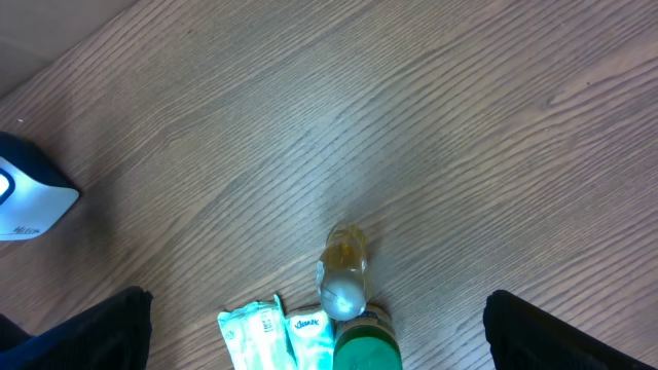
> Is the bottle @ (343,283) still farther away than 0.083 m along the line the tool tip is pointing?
Yes
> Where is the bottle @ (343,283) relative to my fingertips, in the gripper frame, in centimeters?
The gripper should go 1.2 cm right, 8.6 cm down and 10.9 cm forward.
